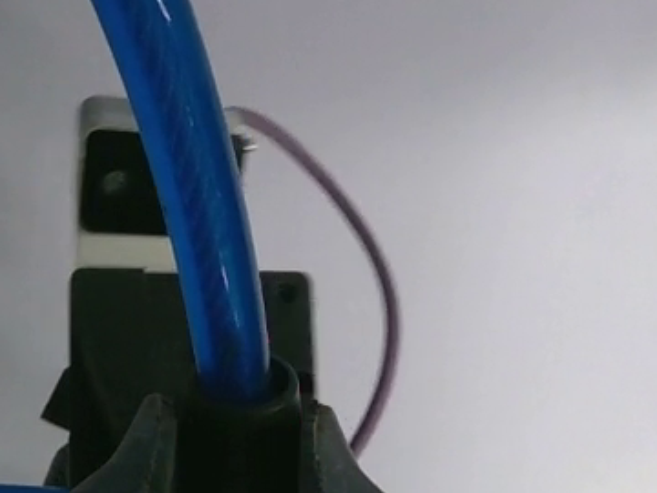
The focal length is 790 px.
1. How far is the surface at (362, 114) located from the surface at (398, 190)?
roughly 75 mm
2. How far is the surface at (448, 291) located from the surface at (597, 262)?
roughly 142 mm
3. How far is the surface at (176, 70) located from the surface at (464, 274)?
roughly 649 mm
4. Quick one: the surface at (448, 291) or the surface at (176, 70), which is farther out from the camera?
The surface at (448, 291) is deeper.
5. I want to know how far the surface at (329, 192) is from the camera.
Roughly 713 mm from the viewpoint.
